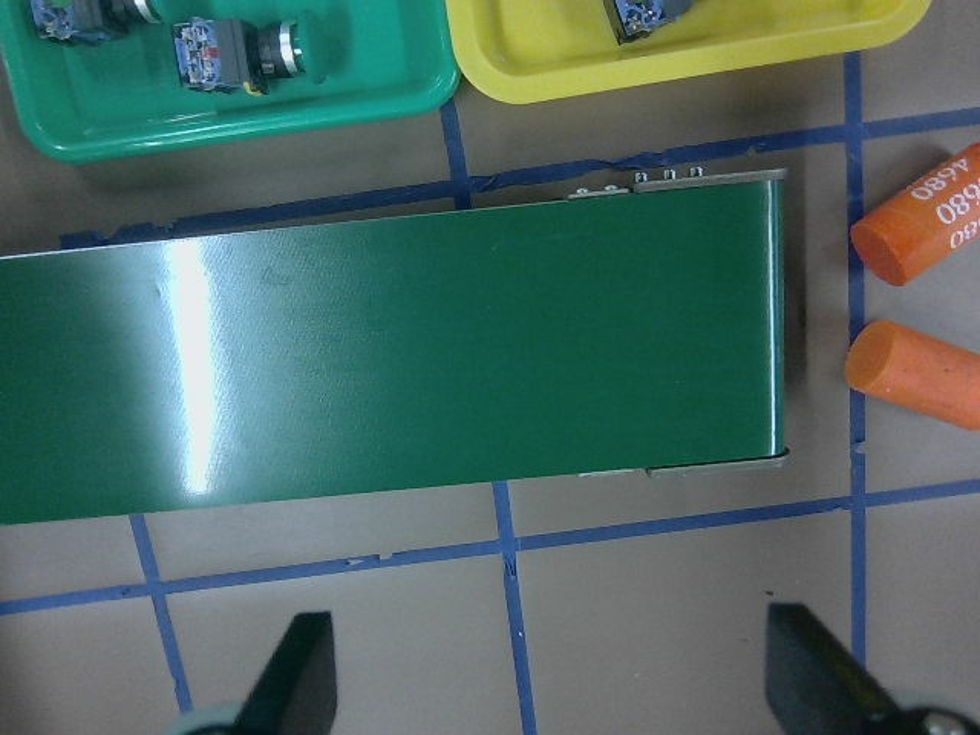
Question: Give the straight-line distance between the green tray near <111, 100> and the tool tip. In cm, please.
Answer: 41 cm

